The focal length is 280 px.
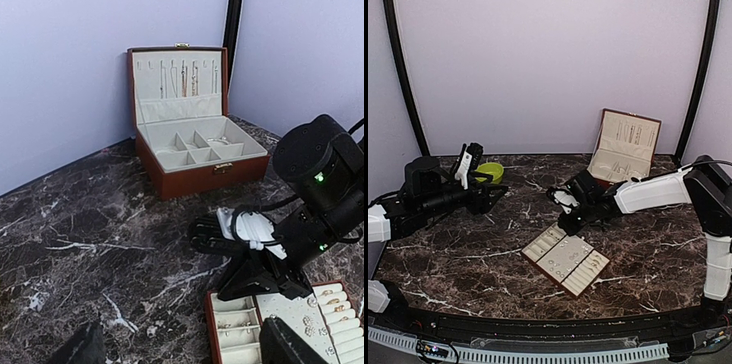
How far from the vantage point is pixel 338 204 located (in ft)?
0.759

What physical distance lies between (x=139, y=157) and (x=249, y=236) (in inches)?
15.09

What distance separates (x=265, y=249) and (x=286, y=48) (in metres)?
0.650

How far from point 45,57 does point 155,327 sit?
1.554 feet

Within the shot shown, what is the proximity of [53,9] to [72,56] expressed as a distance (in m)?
0.103

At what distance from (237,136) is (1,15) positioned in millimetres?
539

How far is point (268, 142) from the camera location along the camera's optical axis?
719 mm

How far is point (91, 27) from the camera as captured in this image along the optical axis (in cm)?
47.3

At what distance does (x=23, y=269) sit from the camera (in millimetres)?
355

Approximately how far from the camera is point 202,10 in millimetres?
665

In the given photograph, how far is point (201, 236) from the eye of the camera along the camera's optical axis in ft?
0.803

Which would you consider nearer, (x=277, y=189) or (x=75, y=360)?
(x=75, y=360)

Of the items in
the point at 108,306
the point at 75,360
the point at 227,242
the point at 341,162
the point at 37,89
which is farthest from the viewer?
the point at 37,89

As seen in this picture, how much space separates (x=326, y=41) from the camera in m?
0.612

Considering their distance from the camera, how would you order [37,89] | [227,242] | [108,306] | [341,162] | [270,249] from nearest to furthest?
[341,162] < [227,242] < [270,249] < [108,306] < [37,89]

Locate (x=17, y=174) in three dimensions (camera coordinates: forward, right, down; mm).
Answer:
(503, -330, -15)

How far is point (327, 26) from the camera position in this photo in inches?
23.23

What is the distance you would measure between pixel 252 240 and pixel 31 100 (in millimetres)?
446

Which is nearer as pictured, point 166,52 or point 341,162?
point 341,162

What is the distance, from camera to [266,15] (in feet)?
2.272

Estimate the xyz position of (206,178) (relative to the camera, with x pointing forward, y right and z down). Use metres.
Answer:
(0.514, 0.044, -0.007)

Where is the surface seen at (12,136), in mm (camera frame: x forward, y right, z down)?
(461, -317, -87)
